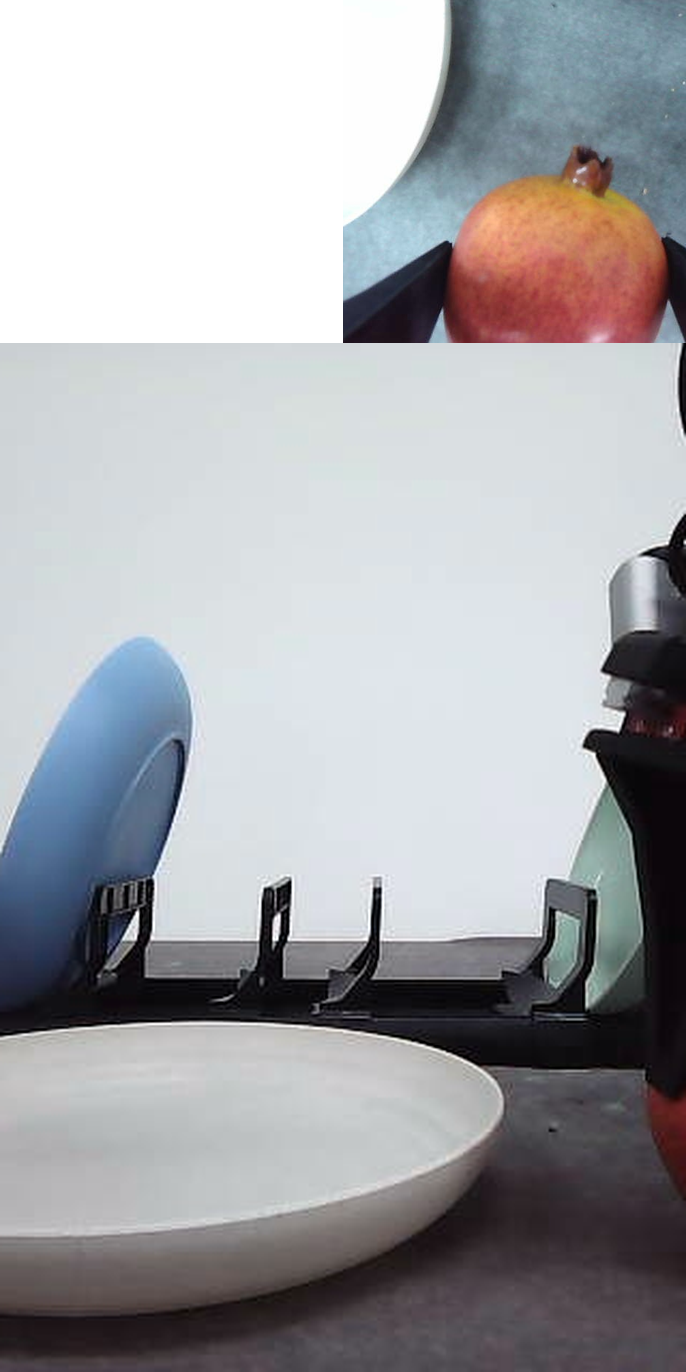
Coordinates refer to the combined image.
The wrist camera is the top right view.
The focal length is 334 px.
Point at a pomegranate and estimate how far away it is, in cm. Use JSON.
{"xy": [557, 253], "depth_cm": 8.8}
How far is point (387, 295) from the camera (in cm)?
7.9
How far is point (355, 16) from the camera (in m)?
0.157
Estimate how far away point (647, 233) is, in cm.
10.0
